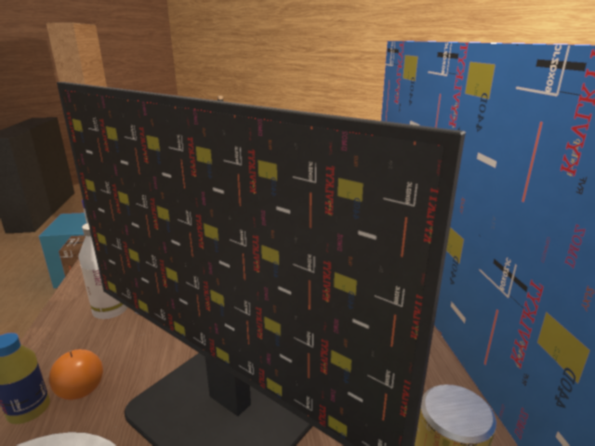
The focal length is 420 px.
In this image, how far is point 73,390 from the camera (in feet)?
1.826

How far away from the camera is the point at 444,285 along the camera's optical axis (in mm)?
971

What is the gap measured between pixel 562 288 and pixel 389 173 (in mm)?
474

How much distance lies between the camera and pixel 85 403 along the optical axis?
1.894ft

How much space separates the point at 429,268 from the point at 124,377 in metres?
0.522

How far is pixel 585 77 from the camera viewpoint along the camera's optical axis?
0.546 meters

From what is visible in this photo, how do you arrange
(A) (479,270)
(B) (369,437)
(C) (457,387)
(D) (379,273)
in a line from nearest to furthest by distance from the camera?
(D) (379,273) → (B) (369,437) → (C) (457,387) → (A) (479,270)

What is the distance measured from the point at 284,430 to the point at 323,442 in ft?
0.163

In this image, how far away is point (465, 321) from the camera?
2.911 ft

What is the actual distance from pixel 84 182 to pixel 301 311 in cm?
38.1

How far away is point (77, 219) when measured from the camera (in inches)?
96.08

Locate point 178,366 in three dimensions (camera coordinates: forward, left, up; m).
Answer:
(0.629, 0.178, -0.216)

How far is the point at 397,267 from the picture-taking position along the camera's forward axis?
1.000 feet

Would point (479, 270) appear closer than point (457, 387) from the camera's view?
No

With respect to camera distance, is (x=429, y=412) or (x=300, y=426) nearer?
(x=429, y=412)

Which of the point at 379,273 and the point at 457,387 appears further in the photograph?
the point at 457,387

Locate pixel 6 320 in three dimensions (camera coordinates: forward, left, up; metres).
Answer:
(2.120, 1.480, -0.493)

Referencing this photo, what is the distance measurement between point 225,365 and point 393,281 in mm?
281

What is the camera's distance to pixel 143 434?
52.3cm

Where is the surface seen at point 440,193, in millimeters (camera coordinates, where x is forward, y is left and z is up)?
(267, -91, 19)

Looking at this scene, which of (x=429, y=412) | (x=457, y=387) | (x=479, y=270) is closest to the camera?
(x=429, y=412)

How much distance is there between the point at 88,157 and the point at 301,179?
0.351 meters

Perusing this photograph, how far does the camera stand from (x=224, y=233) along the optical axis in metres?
0.419
